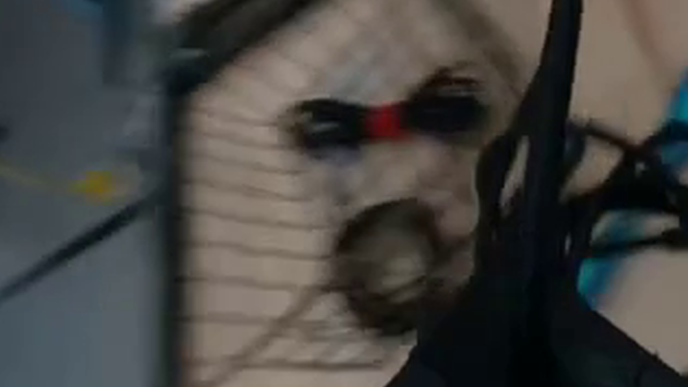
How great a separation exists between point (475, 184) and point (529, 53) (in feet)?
0.298

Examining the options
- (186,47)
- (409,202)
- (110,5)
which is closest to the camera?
(409,202)

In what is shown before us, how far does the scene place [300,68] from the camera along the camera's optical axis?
0.589 meters

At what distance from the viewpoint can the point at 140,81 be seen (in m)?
2.763

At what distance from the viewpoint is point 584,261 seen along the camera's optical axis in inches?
13.72

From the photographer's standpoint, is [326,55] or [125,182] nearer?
[326,55]

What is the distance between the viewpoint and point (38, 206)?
2953 mm

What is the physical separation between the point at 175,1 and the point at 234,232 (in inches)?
12.25

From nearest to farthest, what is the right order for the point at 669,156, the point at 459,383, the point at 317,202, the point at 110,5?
1. the point at 459,383
2. the point at 669,156
3. the point at 317,202
4. the point at 110,5

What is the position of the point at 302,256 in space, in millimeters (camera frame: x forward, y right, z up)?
(513, -27, -45)

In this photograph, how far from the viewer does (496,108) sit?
1.430 ft

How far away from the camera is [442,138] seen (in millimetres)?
457

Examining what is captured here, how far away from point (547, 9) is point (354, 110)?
148mm

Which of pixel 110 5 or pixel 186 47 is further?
pixel 110 5

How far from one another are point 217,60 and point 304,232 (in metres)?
0.225

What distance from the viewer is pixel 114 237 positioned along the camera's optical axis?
2.494 metres

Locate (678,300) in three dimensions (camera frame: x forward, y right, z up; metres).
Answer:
(0.324, 0.162, -0.052)

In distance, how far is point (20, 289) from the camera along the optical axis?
2803 millimetres

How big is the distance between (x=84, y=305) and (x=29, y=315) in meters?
0.344

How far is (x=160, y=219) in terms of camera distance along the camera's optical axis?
62.3cm

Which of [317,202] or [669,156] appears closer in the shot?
[669,156]

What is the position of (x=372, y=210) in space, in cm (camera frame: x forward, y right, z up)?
(46.8, 2.0, -1.1)

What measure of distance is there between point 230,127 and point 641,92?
363 mm
